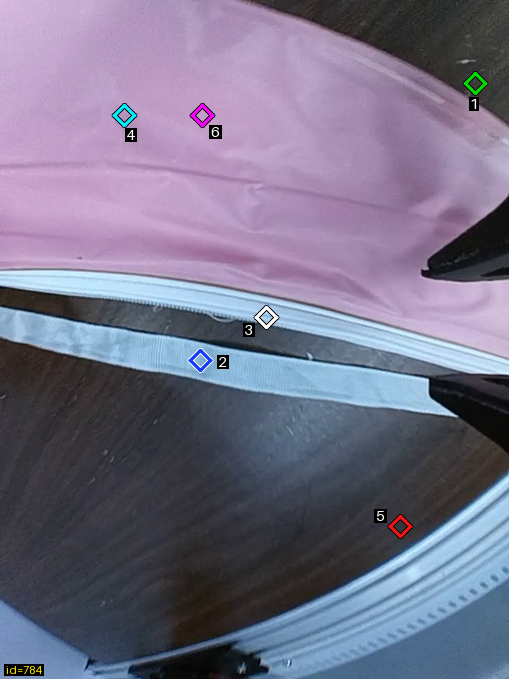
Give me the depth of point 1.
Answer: 5 inches
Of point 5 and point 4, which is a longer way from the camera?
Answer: Point 5
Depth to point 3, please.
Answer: 6 inches
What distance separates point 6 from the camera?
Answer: 5 inches
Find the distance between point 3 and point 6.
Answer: 4 inches
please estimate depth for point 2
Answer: 7 inches
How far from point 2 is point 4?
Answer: 5 inches
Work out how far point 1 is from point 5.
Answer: 10 inches
